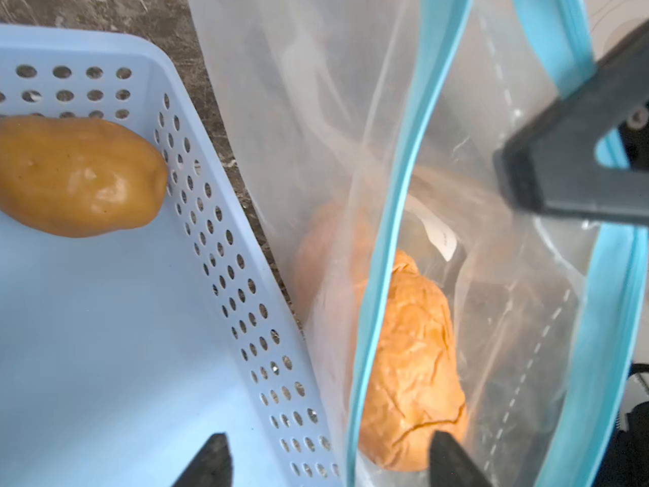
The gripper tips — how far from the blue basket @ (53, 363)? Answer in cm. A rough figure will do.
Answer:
roughly 17 centimetres
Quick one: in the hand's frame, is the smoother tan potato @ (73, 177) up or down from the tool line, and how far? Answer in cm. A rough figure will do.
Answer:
Go 4 centimetres up.
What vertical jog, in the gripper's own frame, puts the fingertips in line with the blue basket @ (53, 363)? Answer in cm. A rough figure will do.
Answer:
It's 4 centimetres down in the gripper's frame.
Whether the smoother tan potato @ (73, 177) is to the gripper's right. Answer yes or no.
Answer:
no
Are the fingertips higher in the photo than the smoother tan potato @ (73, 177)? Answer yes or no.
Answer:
No.
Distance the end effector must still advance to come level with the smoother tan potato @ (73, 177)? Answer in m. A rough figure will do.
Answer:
Close to 0.12 metres.
